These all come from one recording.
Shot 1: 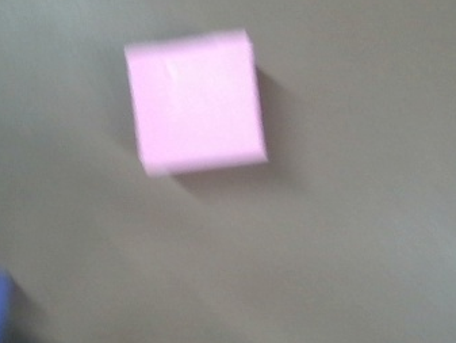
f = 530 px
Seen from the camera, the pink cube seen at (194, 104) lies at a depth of 270mm.
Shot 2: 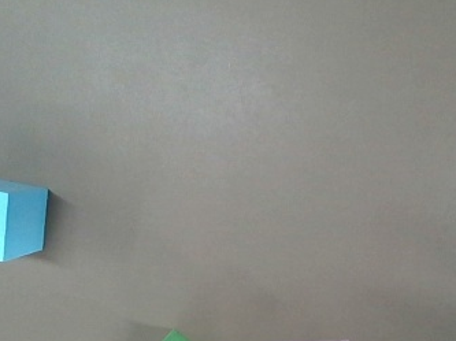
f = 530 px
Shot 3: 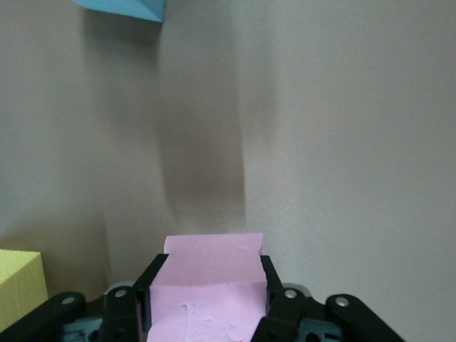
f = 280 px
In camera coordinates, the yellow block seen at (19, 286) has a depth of 244mm.
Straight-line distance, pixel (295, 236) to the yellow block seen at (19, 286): 252mm.
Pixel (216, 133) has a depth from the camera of 228mm.
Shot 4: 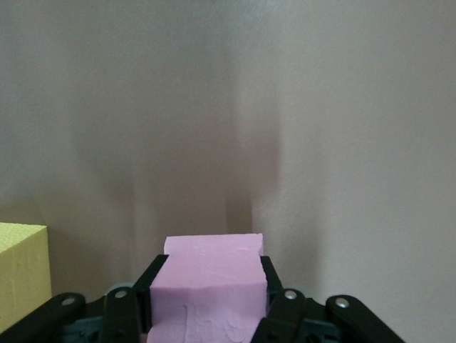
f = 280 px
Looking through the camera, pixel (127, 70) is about 184mm away.
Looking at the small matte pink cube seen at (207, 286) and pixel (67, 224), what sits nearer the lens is the small matte pink cube seen at (207, 286).
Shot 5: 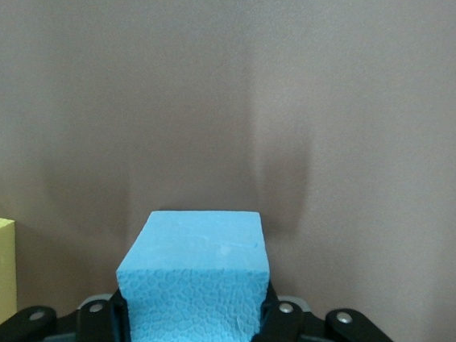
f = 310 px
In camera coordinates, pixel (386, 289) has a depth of 178mm.
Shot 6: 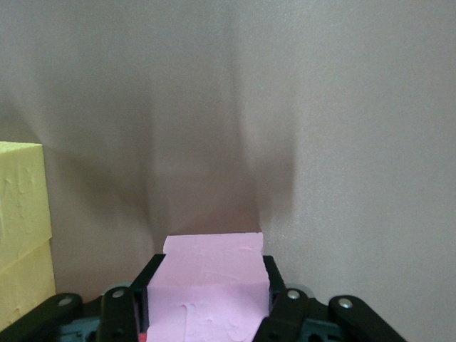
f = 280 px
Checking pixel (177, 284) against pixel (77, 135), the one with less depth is pixel (177, 284).
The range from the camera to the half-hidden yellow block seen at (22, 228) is 154mm.
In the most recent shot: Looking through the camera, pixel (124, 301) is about 108mm away.
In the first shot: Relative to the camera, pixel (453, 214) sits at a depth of 319mm.
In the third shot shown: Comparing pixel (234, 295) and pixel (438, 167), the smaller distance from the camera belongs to pixel (234, 295).
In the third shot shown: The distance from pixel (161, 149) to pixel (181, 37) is 90mm.
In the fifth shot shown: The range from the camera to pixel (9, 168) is 173mm.
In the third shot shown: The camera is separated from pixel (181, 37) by 208mm.
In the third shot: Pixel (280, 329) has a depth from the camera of 85mm.
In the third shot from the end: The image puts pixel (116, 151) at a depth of 196mm.
